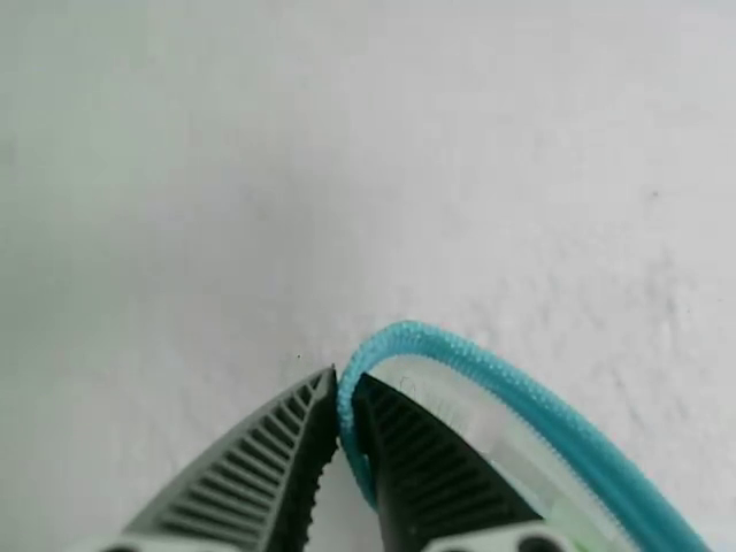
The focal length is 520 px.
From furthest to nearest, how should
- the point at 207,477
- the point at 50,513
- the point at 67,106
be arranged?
the point at 67,106 → the point at 50,513 → the point at 207,477

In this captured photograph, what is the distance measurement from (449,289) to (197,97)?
0.205 m

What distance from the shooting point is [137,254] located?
31.8 cm

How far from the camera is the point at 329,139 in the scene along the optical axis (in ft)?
1.108

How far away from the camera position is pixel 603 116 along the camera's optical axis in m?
0.349

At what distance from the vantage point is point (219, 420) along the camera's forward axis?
30.1cm

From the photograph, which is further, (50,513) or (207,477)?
(50,513)

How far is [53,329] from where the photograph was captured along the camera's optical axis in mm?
307

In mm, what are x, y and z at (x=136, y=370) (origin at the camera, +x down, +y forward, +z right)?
(56, 304, -136)

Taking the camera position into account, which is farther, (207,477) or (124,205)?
(124,205)

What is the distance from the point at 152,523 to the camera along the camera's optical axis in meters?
0.077

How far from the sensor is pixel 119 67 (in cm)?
34.2

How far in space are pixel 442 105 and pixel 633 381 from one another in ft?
0.692

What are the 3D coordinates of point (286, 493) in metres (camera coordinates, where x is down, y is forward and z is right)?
(0.037, 0.088, -0.014)

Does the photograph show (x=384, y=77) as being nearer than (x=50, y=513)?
No

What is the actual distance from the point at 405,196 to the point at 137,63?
0.645 ft

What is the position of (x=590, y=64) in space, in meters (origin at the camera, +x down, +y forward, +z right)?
(-0.144, 0.356, 0.152)

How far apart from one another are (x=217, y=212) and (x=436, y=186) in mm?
139

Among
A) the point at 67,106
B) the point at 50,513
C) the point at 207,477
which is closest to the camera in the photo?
the point at 207,477

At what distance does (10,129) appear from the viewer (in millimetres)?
330

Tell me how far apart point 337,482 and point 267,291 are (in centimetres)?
11.9

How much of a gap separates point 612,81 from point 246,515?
14.61 inches

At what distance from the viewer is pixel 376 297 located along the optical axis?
0.318 meters
